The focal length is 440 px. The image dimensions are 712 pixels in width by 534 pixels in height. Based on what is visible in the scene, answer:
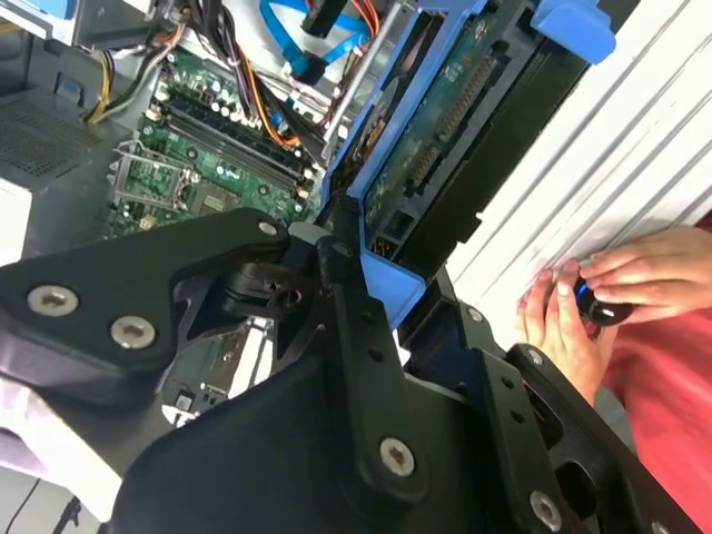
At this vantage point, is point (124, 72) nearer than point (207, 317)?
No

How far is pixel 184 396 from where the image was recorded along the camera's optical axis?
394mm

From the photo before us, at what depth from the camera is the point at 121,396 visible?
64 mm

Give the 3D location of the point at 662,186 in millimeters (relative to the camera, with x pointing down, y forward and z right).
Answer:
(-80, 444, 314)

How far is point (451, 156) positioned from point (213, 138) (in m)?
0.341

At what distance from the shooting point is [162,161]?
421mm

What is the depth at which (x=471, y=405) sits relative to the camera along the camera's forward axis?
0.296 feet

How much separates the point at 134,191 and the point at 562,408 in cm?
44.0

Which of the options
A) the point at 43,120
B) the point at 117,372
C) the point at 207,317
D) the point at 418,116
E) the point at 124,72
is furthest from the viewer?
the point at 124,72

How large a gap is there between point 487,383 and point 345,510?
0.137 ft

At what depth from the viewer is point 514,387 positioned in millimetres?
91

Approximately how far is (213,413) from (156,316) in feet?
0.061

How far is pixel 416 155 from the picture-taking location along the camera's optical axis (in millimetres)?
121

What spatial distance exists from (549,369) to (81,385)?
10.4 cm

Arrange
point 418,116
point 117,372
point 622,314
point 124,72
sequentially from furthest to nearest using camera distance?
1. point 622,314
2. point 124,72
3. point 418,116
4. point 117,372

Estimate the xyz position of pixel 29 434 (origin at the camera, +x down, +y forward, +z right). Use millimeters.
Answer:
(25, 65, -49)

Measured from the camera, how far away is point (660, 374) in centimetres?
59.5

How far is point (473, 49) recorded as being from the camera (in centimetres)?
11.2

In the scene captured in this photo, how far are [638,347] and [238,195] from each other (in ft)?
1.915

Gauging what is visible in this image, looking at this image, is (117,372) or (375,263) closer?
(117,372)

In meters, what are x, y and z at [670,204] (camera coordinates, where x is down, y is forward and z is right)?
(-0.063, 0.454, 0.329)

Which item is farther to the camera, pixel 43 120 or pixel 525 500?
pixel 43 120

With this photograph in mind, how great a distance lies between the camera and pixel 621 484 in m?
0.086
